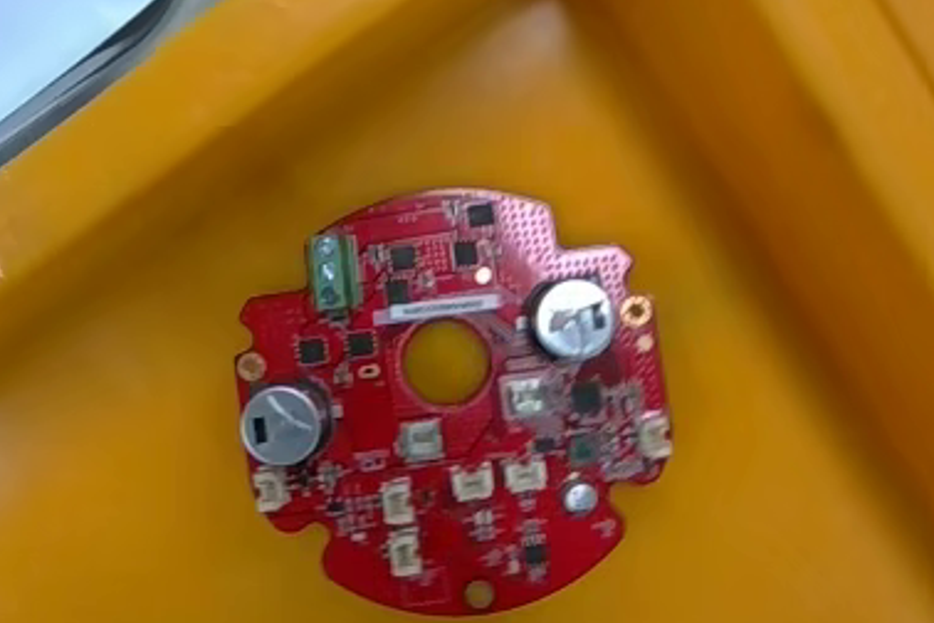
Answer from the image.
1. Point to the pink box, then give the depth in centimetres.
I don't see any pink box in this image.
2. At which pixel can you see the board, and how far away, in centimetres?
[448, 394], 21.3 cm
